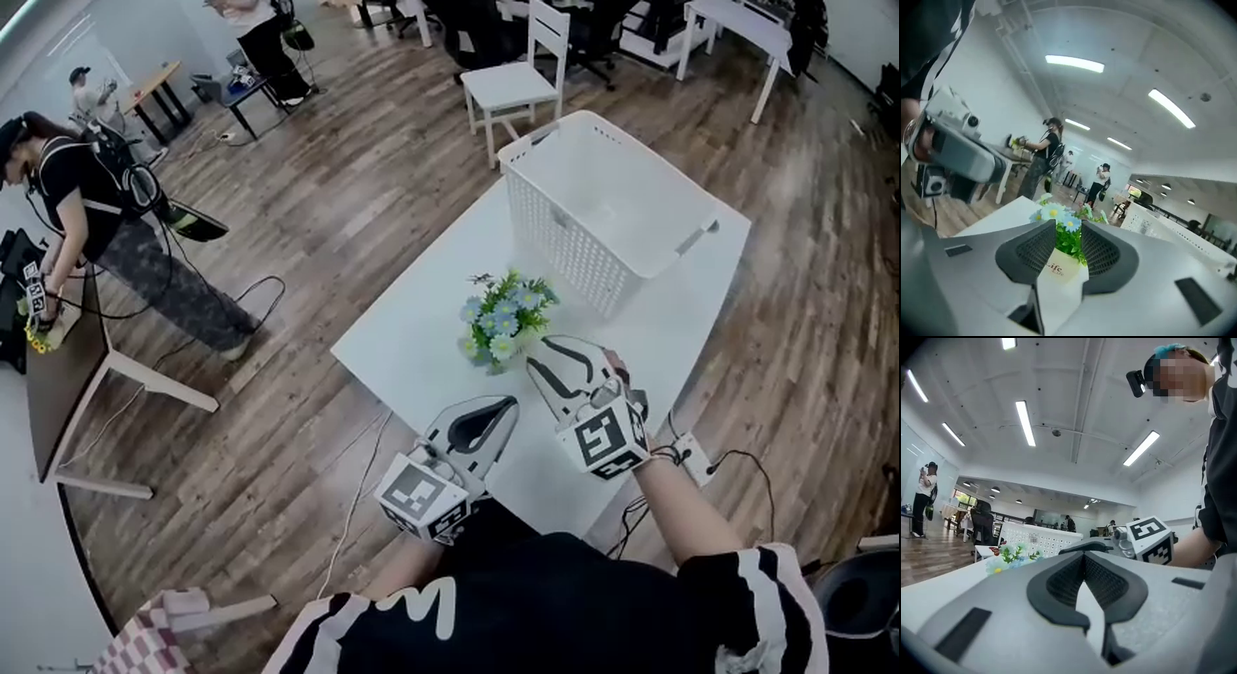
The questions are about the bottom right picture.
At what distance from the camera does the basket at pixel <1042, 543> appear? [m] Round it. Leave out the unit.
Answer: 0.36
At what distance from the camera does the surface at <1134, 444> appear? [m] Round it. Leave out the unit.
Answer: 2.08
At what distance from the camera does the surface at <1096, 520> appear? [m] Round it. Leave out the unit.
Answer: 5.49
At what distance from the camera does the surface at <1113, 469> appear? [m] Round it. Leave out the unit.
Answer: 3.33
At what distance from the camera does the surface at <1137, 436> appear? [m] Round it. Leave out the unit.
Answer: 1.82
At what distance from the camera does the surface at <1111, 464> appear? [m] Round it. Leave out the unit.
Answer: 3.15
